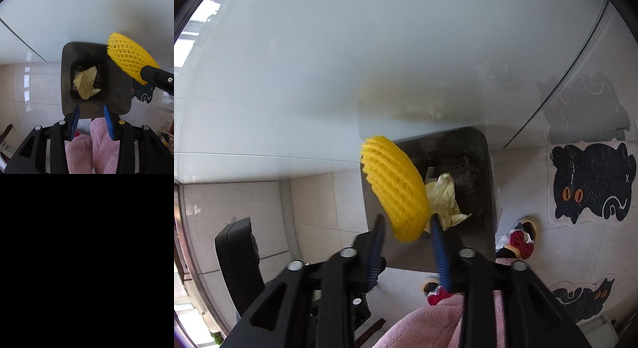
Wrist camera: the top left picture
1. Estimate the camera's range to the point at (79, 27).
12.3 centimetres
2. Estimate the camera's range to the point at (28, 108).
49.6 centimetres
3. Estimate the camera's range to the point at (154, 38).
10.8 centimetres
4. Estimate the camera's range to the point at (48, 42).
18.4 centimetres
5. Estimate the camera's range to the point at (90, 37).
16.3 centimetres
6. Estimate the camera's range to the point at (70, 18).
9.5 centimetres
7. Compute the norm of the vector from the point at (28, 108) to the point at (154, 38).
75.4 centimetres
